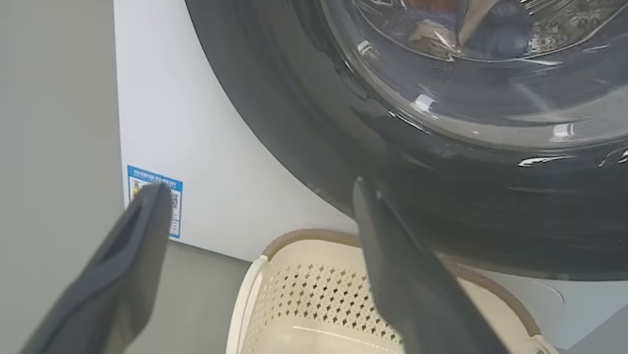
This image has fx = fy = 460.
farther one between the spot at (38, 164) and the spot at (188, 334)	The spot at (38, 164).
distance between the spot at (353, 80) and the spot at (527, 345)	0.302m.
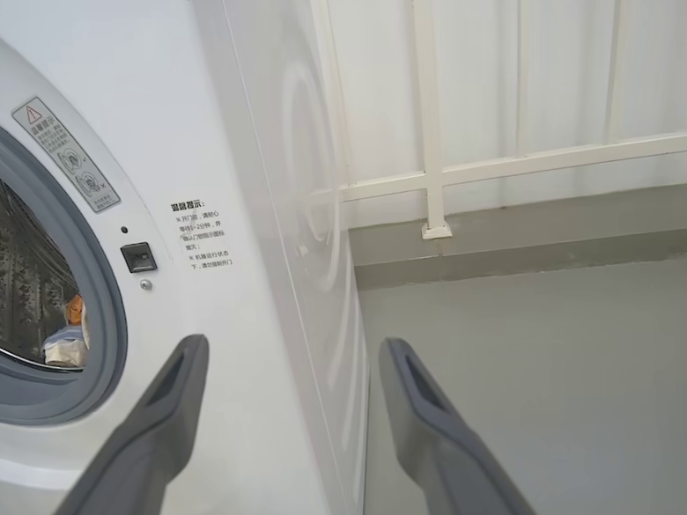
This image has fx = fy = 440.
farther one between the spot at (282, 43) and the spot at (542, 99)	The spot at (542, 99).
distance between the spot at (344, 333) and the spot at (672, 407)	0.493m.
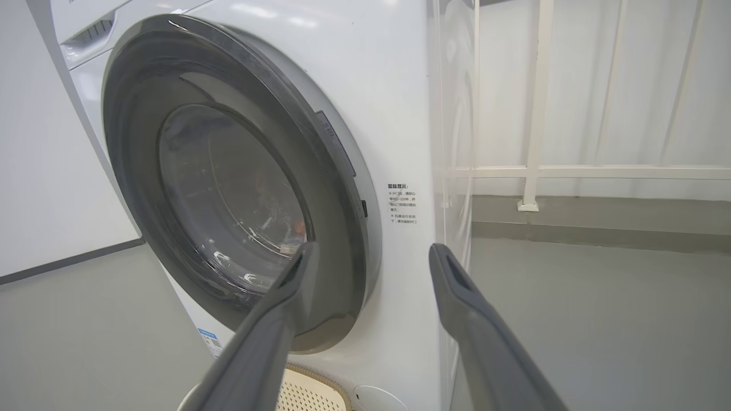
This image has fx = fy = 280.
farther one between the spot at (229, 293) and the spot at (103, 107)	The spot at (229, 293).
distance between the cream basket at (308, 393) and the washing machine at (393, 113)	0.505m.
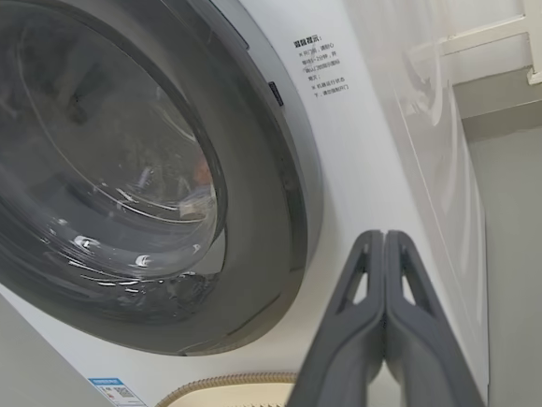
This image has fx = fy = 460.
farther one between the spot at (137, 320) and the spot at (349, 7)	The spot at (137, 320).
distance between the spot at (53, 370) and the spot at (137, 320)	0.635m.
